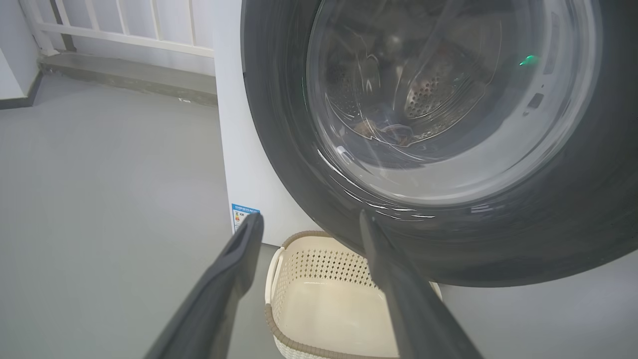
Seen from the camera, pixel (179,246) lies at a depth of fifty-six centimetres.
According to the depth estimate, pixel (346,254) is fifty-one centimetres from the camera.
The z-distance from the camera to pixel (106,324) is forty-two centimetres.
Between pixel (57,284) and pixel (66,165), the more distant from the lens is pixel (66,165).
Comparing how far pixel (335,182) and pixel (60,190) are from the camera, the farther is pixel (60,190).
